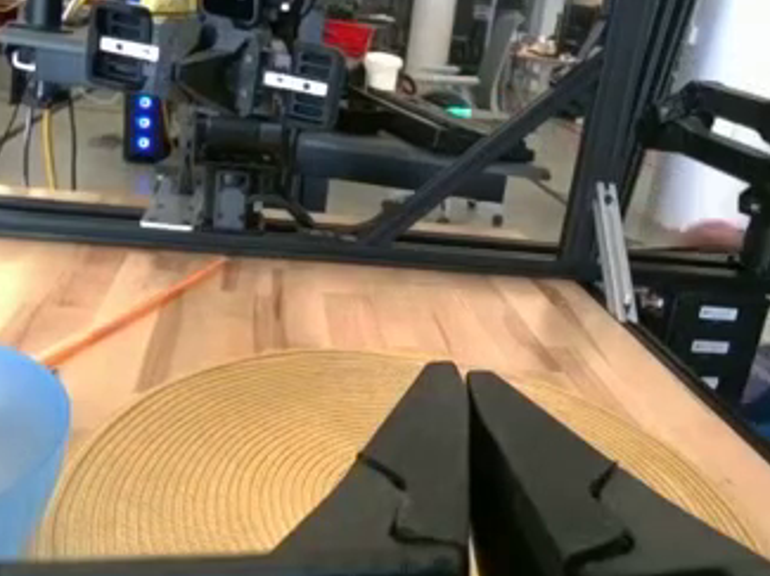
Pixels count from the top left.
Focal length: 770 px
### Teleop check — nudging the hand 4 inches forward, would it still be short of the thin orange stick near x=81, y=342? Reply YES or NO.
YES.

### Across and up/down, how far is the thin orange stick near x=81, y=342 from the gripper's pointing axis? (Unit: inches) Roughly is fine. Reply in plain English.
To center the thin orange stick near x=81, y=342 on the tool axis, the gripper moves 7 inches left and 5 inches down.

